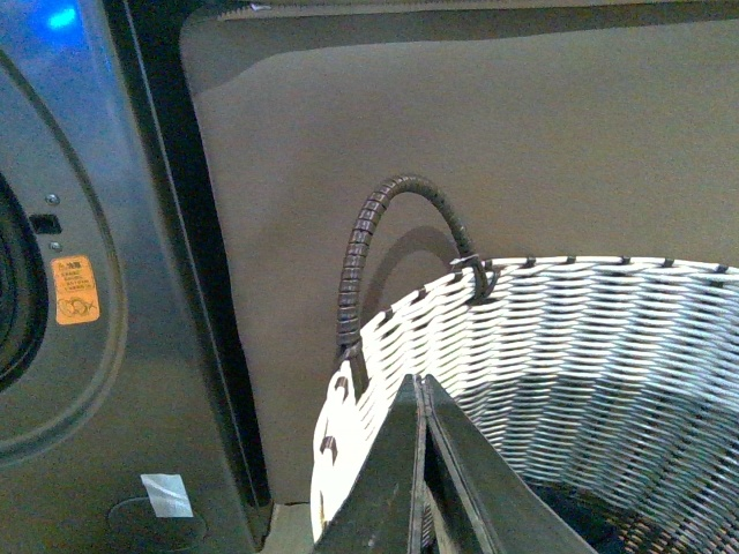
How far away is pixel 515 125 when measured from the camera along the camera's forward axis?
0.314 m

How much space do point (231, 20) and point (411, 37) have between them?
0.374 ft

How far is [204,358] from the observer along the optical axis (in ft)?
1.327

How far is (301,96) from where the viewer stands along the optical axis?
0.305 m

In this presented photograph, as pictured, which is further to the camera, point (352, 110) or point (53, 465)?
point (53, 465)

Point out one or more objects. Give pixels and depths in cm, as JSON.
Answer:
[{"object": "white woven basket", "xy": [577, 334], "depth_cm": 38.5}]

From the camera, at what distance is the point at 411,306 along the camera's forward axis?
0.979 ft

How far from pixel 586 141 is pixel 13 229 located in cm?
42.4

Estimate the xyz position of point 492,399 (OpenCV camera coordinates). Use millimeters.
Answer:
(109, 105, 409)

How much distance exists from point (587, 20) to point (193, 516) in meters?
0.336

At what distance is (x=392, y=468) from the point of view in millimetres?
69

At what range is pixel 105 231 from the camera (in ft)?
1.114

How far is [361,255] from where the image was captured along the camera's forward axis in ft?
0.790

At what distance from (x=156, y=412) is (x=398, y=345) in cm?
26.7

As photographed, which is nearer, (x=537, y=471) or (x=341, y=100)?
(x=341, y=100)

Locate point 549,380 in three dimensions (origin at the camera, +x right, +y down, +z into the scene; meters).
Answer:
(0.160, 0.087, 0.410)

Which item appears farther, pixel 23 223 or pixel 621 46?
pixel 23 223

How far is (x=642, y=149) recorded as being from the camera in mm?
322
